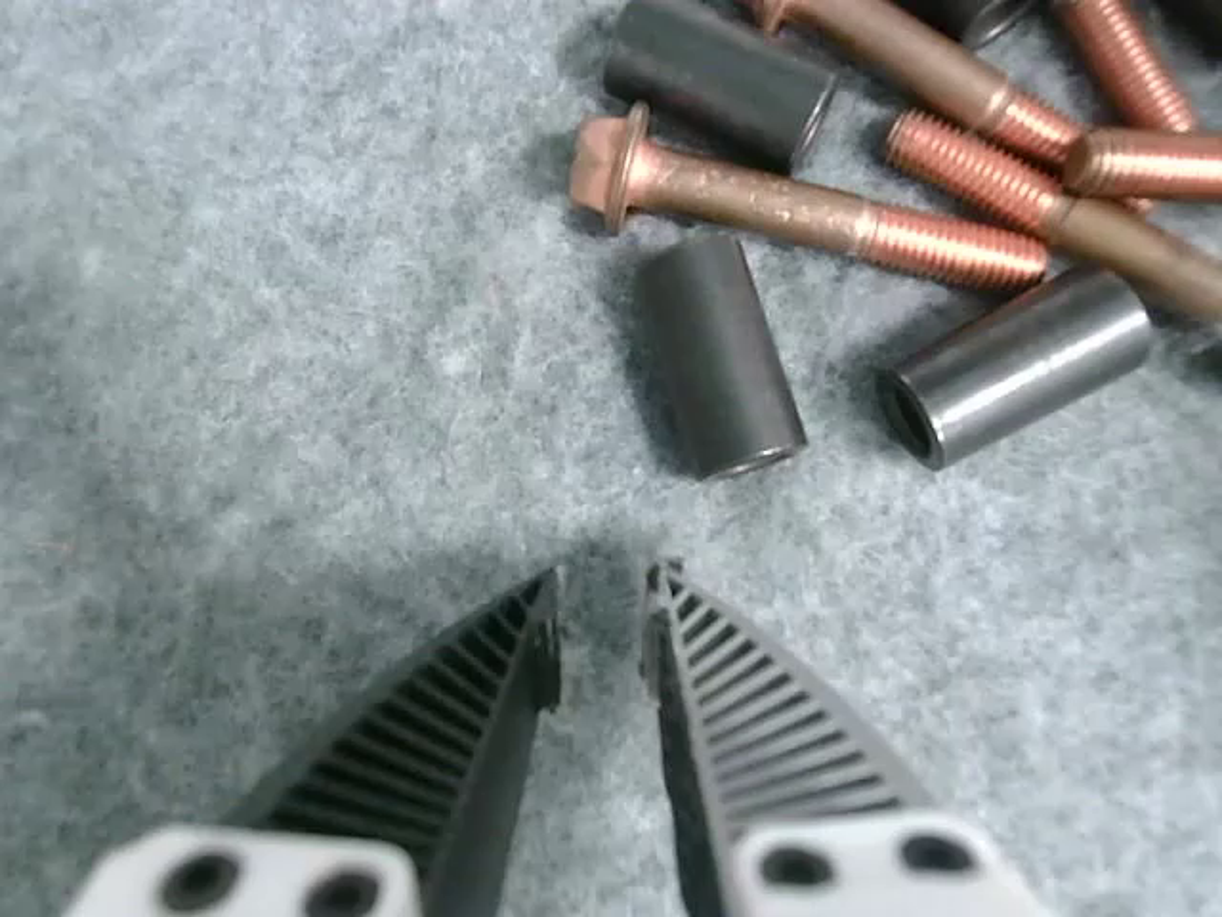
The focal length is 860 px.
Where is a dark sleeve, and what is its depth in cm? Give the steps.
Location: (718, 352)
Edges: (675, 247), (753, 468)
Apparent size = sqrt((753 - 675)^2 + (468 - 247)^2) = 234 px
Physical size: about 3.5 cm
Depth = focal length * physical size / apparent size = 860 * 3.5 / 234 = 12.9 cm
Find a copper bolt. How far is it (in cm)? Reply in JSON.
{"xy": [804, 205], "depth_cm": 12.9}
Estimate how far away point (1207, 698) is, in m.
0.12
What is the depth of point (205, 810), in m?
0.13
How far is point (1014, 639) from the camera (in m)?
0.13
